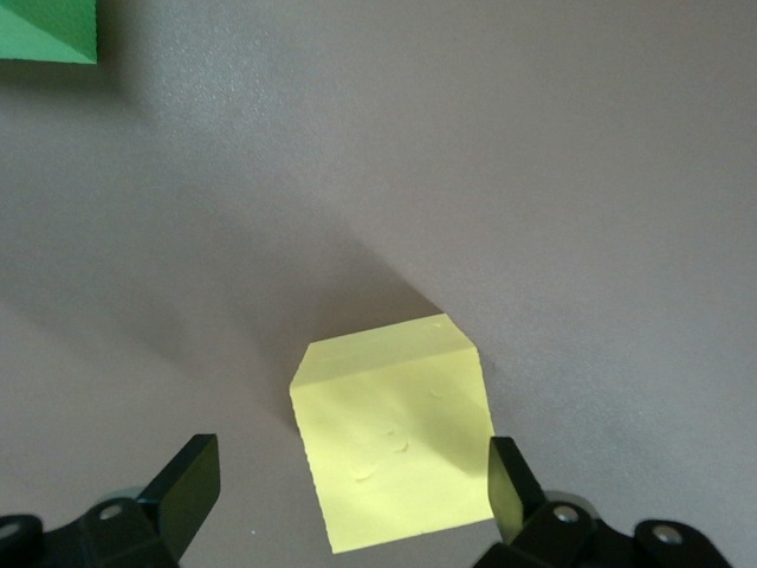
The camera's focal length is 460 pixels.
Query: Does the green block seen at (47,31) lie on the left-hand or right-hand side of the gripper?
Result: That's left.
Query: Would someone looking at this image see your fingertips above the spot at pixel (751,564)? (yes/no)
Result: Yes.
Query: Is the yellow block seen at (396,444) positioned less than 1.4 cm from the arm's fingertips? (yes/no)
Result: No.
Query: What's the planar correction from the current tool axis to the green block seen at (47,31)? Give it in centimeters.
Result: You'd move 11 cm left and 15 cm up.
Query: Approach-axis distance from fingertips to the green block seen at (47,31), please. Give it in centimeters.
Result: 1 cm in the pointing direction.
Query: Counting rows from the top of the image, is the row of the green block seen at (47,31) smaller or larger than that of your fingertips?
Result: The row number is smaller for the green block seen at (47,31).
